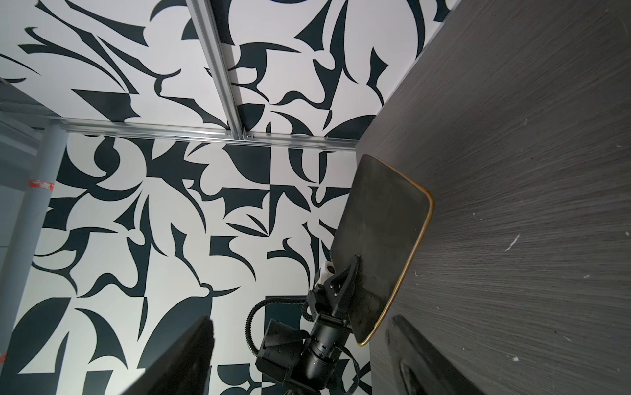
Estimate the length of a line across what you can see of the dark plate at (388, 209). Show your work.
Physical size ≈ 20.2 cm
Edge pixels: (350, 317), (400, 173)
Size in the image = √((400 - 350)² + (317 - 173)²) = 152 px
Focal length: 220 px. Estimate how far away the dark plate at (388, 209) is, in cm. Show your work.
Distance from the camera = focal length × physical size / size in the image = 220 × 20.2 / 152 = 29.2 cm
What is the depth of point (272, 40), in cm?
44.2
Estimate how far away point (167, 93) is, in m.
0.573
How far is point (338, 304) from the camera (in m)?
0.325
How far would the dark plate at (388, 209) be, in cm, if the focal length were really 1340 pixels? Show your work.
Distance from the camera = focal length × physical size / size in the image = 1340 × 20.2 / 152 = 178.1 cm
